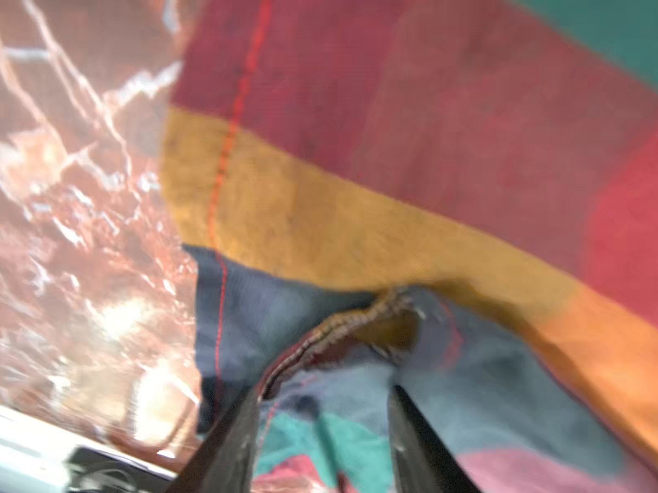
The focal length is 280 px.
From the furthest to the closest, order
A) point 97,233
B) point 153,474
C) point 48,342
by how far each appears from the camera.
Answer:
point 153,474 > point 48,342 > point 97,233

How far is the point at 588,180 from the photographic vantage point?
0.204ft

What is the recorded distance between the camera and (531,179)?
2.50 inches

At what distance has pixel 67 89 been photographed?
6.9 cm

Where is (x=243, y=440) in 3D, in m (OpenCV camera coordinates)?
(-0.024, 0.052, 0.079)

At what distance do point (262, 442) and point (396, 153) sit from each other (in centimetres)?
12.0

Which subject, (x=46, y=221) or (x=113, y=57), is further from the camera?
(x=46, y=221)

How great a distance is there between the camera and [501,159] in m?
0.062

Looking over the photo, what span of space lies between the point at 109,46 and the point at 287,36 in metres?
0.042

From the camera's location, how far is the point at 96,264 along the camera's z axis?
0.101m

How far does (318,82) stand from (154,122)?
0.043 meters

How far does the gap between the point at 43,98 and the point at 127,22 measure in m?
0.034

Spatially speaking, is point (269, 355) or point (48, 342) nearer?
point (269, 355)

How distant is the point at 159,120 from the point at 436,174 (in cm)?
7.0

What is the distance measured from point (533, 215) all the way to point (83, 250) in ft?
0.464

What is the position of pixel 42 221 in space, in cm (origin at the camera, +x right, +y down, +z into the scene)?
(-9.9, -0.8, 9.4)

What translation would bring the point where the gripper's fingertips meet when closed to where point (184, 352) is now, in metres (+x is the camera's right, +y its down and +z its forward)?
(-0.062, -0.006, 0.028)

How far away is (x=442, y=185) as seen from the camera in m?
0.067

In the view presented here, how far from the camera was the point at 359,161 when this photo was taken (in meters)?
0.067

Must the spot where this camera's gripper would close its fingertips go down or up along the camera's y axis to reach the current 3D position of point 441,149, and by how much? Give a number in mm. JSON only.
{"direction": "up", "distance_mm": 71}

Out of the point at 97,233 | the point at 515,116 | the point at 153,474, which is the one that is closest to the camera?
the point at 515,116

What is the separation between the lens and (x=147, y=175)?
0.256 ft

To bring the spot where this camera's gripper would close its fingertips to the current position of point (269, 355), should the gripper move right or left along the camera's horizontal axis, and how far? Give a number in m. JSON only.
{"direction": "left", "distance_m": 0.019}

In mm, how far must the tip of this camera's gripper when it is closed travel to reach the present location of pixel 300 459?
56

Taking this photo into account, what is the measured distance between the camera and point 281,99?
0.063 m

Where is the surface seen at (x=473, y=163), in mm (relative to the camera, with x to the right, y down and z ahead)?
(33, -18, 64)

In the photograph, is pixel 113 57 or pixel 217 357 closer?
pixel 113 57
